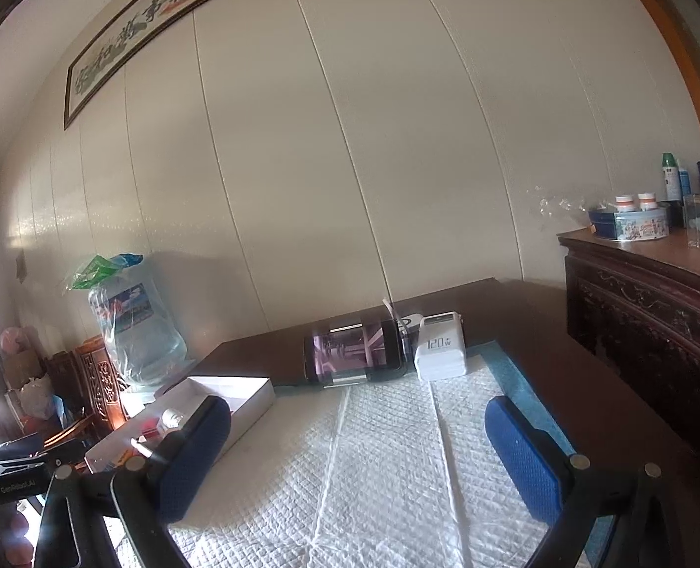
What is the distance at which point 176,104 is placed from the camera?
0.81m

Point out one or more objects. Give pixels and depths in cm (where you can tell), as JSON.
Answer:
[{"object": "tray", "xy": [247, 408], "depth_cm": 39.3}, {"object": "dark carved cabinet", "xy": [657, 329]}]

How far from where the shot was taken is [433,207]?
0.77 metres

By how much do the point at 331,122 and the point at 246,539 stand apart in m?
0.89

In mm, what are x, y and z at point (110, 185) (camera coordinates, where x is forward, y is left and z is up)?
(922, 990, 431)

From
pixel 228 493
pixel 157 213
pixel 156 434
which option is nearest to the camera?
pixel 228 493

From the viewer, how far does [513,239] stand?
74.7cm

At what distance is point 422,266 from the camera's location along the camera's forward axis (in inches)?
31.82

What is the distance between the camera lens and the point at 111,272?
0.74 metres

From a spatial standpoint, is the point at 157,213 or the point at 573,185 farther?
the point at 157,213

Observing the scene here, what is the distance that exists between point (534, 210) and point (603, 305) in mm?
320

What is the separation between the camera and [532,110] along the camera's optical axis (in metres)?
0.65

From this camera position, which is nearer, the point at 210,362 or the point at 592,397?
the point at 592,397

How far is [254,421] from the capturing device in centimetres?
40.0

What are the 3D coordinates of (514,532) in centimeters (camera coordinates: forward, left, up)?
(13.6, -11.7, -17.4)

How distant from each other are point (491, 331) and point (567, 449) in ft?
0.95

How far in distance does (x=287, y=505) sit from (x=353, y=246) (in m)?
0.68

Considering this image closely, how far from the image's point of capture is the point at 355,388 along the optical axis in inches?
16.86
